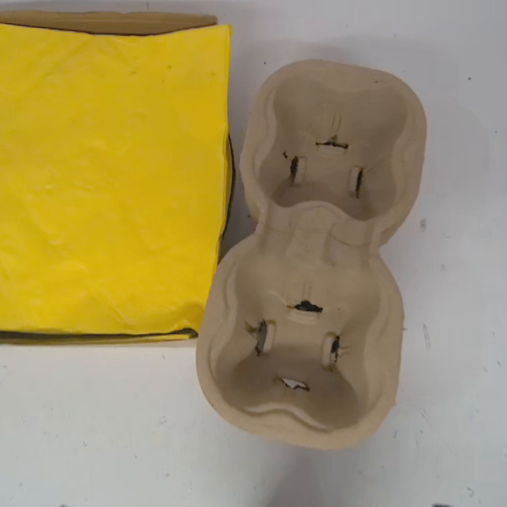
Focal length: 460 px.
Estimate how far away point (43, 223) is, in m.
0.303
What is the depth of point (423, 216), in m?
0.341
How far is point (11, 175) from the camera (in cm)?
31.2
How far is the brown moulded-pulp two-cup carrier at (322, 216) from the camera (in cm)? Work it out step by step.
Real span ≈ 21.5 cm
Edge pixels: (285, 442), (348, 64)
Span in the image = √((348 − 285)² + (442 − 64)²) = 383 px
Depth = focal length × real span / span in the image = 460 × 21.5 / 383 = 25.8 cm
